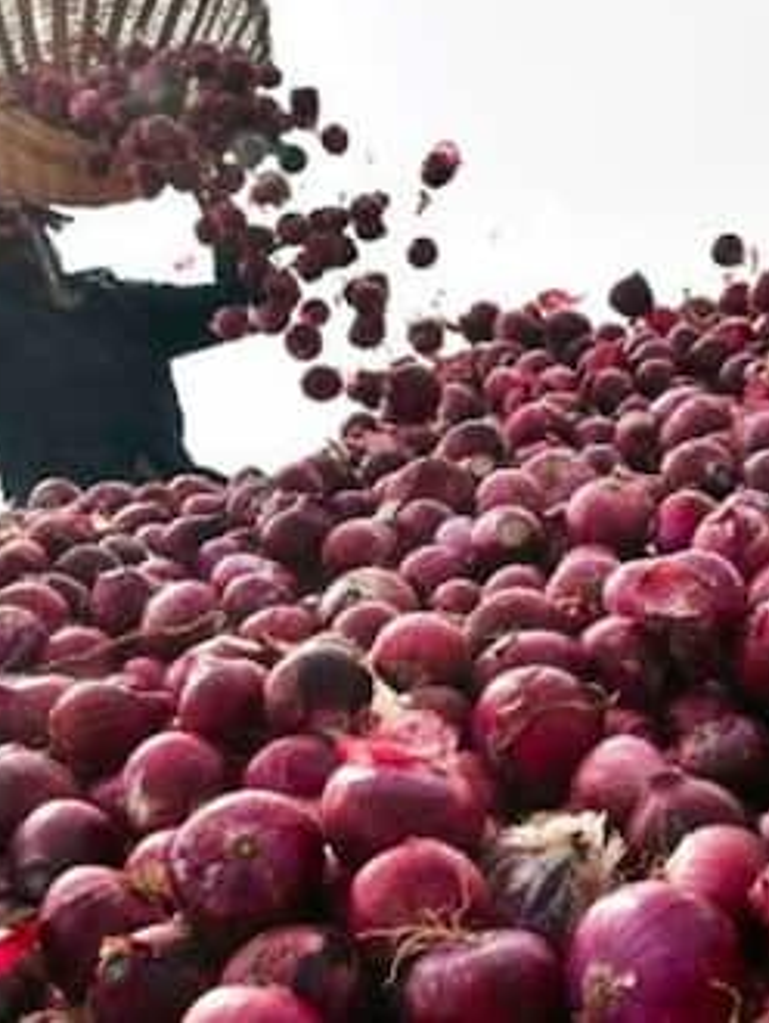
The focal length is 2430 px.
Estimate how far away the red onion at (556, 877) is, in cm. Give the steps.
Edges: (486, 873), (622, 873)
Actual size ≈ 5.0 cm
Size in pixels = 622 - 486 = 136 px
Distance = focal length × actual size / size in pixels = 2430 × 5.0 / 136 = 89.3 cm
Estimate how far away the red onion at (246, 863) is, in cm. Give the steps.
Edges: (167, 862), (325, 861)
Actual size ≈ 5.7 cm
Size in pixels = √((325 - 167)² + (862 - 861)²) = 158 px
Distance = focal length × actual size / size in pixels = 2430 × 5.7 / 158 = 87.7 cm
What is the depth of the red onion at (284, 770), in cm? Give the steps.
Edges: (244, 766), (336, 766)
Actual size ≈ 3.7 cm
Size in pixels = 336 - 244 = 92 px
Distance = focal length × actual size / size in pixels = 2430 × 3.7 / 92 = 97.7 cm
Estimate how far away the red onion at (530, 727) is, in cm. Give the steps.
Edges: (538, 664), (538, 806)
Actual size ≈ 5.7 cm
Size in pixels = 806 - 664 = 142 px
Distance = focal length × actual size / size in pixels = 2430 × 5.7 / 142 = 97.5 cm
